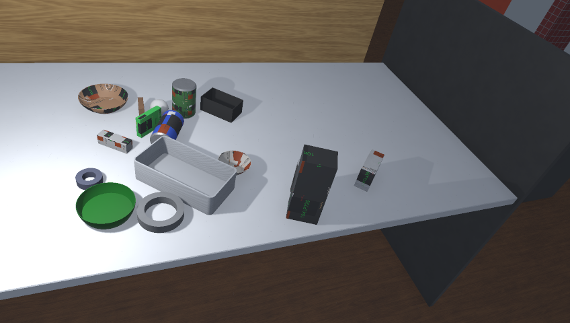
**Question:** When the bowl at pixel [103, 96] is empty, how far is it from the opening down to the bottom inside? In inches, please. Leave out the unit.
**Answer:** 1.3

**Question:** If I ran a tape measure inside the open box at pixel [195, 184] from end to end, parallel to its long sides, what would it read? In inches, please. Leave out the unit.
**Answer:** 9.2

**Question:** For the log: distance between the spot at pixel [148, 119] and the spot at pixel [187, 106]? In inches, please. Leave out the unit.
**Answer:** 5.2

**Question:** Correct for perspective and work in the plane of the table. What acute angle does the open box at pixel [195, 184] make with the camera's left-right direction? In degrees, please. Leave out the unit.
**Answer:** 25

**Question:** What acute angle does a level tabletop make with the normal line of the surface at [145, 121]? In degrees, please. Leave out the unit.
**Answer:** 1

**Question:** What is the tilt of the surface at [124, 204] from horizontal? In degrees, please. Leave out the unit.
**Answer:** 0

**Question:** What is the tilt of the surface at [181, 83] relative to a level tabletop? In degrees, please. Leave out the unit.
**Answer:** 0

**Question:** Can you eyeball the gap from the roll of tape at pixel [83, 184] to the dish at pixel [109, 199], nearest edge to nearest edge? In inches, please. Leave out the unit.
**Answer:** 0.8

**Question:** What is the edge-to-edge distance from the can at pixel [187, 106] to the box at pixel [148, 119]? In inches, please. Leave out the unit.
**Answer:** 2.4

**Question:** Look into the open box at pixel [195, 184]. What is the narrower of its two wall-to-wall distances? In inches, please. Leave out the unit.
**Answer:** 4.8

